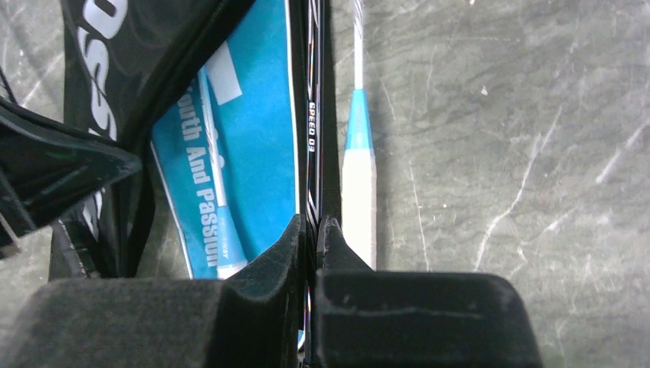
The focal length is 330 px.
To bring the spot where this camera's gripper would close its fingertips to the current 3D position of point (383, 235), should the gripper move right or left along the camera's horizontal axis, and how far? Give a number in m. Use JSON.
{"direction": "right", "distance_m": 0.048}

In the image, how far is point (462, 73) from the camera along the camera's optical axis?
24.3 cm

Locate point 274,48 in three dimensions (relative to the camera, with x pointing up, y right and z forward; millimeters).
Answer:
(106, -45, 264)

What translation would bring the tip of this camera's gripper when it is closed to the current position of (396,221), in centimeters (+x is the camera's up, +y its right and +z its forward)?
(-1.2, 5.8, 11.3)

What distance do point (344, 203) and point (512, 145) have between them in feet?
0.423

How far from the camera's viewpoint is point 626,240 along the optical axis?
0.225m

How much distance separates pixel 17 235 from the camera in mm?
194

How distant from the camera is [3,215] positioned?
18.5cm

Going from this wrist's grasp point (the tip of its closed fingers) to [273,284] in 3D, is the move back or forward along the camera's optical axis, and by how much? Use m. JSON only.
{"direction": "back", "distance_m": 0.077}

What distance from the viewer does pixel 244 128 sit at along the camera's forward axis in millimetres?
275

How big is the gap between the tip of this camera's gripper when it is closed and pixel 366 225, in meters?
0.110

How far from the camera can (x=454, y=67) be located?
0.800ft

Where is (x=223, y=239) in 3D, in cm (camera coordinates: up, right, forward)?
(-4.6, -8.6, 26.5)

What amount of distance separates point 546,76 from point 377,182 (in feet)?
0.460

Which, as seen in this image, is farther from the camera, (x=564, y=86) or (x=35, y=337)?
(x=564, y=86)

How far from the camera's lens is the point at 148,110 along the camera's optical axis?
0.268 meters

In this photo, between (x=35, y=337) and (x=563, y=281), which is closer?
(x=35, y=337)

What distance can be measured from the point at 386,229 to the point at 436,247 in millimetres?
40

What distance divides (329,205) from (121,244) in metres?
0.198

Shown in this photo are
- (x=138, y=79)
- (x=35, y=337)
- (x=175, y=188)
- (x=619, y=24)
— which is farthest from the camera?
(x=175, y=188)

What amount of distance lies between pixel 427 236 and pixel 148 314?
0.809ft

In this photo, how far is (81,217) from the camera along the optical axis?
313mm

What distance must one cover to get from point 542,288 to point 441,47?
192mm

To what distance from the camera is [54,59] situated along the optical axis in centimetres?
33.6

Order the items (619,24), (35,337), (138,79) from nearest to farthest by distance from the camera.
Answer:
1. (35,337)
2. (619,24)
3. (138,79)

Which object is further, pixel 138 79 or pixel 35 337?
pixel 138 79

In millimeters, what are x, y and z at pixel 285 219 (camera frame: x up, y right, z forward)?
(-30, -37, 270)
